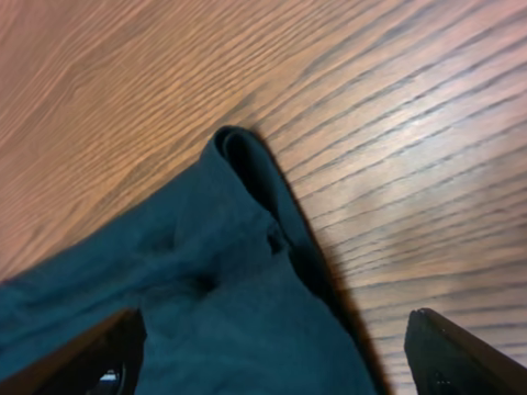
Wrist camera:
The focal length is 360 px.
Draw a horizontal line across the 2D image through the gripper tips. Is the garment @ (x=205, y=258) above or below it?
above

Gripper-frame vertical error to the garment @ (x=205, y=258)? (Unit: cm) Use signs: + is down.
6.1

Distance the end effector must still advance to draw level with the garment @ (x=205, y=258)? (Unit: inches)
4.7

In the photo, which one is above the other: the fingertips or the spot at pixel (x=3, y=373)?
the fingertips

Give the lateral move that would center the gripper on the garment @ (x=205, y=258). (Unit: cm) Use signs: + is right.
-4.5

